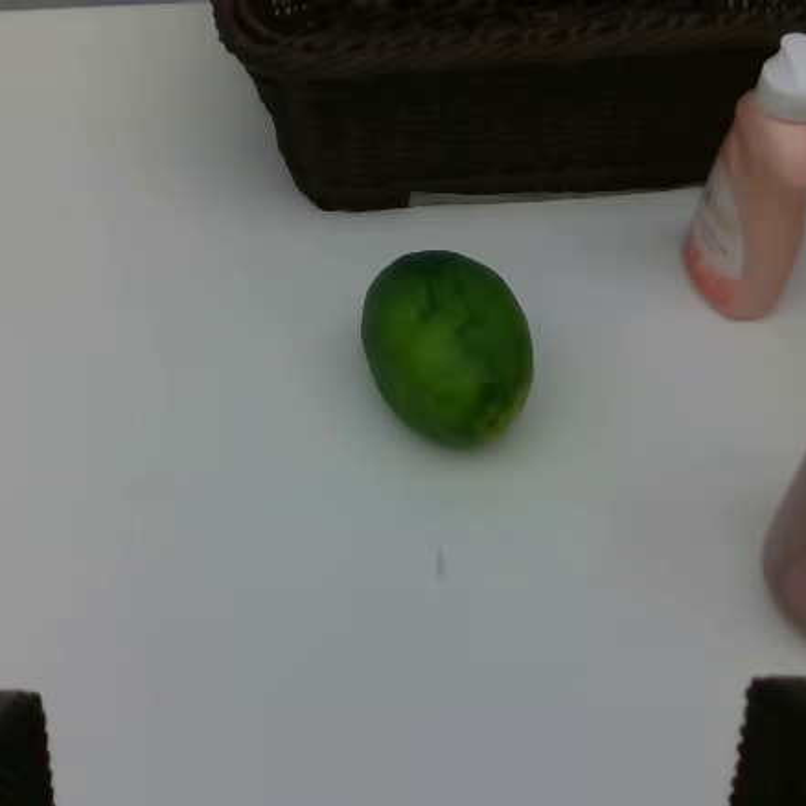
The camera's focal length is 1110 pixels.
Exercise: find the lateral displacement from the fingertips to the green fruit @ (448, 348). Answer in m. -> right by 0.031
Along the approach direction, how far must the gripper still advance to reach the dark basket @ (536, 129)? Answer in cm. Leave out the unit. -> 40.9
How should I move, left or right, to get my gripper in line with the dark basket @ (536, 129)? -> right
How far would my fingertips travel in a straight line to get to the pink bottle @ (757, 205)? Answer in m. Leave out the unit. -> 0.378
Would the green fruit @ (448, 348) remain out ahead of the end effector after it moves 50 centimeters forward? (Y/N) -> N
